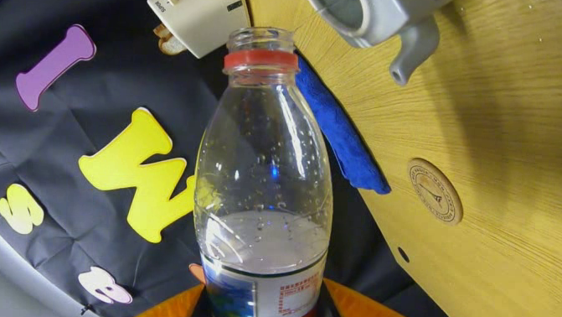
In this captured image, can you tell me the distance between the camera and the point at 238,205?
0.307ft

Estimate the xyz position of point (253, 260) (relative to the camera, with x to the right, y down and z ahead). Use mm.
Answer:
(-10, 43, 92)

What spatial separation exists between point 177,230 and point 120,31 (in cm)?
66.3

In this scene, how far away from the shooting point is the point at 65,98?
1.857 ft

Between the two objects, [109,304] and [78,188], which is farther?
[109,304]

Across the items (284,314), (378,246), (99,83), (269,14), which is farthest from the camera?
(378,246)

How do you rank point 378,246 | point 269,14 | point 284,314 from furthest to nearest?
point 378,246, point 269,14, point 284,314

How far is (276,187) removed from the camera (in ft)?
0.31

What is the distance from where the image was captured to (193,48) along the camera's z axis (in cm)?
44.6

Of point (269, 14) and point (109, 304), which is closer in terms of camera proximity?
point (269, 14)

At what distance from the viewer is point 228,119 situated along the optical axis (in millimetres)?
98

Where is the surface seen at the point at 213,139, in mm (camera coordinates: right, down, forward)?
(-25, -8, 99)

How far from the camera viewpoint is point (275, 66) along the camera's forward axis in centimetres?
9.9

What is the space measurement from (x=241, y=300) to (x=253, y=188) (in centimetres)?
5.5

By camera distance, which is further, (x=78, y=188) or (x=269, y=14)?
(x=78, y=188)

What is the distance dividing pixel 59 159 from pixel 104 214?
24.5 cm

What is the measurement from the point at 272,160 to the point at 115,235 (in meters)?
0.85

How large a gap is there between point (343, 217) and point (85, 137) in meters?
0.78

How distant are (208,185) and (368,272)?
0.86m

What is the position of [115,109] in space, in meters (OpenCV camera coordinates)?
(-0.426, -0.152, 0.590)

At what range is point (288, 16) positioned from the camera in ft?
1.14

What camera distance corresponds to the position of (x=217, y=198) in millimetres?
96

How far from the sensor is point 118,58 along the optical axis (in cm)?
56.1
